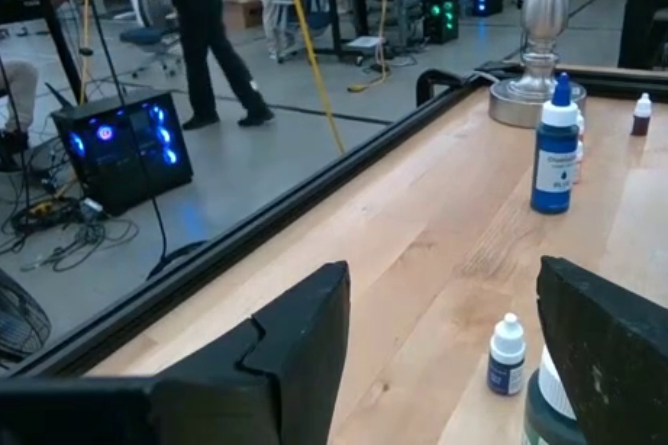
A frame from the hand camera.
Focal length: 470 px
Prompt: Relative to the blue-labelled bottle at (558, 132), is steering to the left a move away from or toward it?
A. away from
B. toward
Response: A.

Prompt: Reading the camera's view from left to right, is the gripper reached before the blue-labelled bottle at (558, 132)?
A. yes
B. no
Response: A.

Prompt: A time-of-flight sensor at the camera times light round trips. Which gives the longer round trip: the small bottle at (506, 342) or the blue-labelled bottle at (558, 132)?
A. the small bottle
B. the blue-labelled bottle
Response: B.

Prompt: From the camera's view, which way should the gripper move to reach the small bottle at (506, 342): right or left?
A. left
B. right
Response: B.

